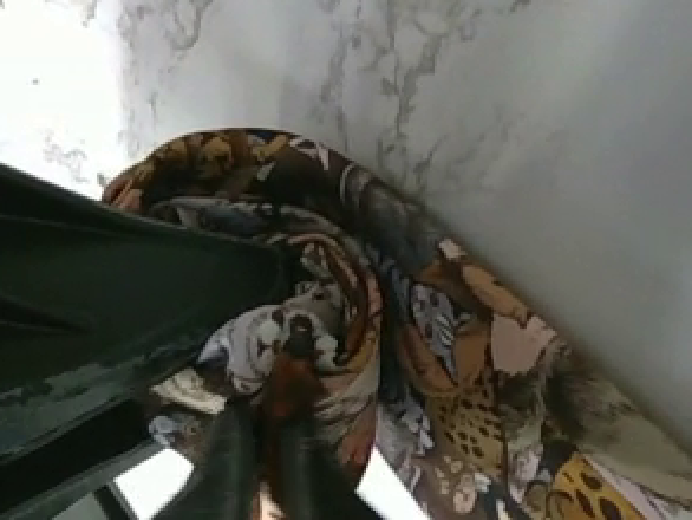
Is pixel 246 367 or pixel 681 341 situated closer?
pixel 681 341

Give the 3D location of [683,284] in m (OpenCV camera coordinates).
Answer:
(0.040, 0.003, 0.114)

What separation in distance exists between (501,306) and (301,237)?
0.04 m

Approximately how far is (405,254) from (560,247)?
0.03 metres

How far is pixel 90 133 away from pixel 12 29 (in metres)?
0.05

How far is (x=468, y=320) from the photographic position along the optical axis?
0.14 meters

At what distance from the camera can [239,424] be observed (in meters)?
0.13

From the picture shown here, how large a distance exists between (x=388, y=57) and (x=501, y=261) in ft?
0.12

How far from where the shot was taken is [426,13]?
0.13 metres

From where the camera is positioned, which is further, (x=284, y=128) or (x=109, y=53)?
(x=109, y=53)

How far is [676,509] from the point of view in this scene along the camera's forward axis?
0.387 feet

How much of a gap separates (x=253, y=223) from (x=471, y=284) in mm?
41

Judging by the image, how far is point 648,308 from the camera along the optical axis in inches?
4.69

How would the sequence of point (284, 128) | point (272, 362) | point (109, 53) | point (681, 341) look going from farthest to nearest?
1. point (109, 53)
2. point (284, 128)
3. point (272, 362)
4. point (681, 341)

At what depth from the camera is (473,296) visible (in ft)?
0.46

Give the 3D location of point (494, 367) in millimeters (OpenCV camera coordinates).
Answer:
(22, 16, 137)

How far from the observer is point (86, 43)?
0.776ft

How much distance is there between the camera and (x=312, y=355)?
14.2 centimetres

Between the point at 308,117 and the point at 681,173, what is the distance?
0.07 m

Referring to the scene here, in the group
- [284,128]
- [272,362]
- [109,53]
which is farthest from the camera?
[109,53]

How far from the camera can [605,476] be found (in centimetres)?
12.5

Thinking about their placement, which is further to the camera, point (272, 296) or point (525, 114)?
point (272, 296)

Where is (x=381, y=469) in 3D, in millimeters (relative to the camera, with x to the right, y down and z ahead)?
(7, 43, 189)
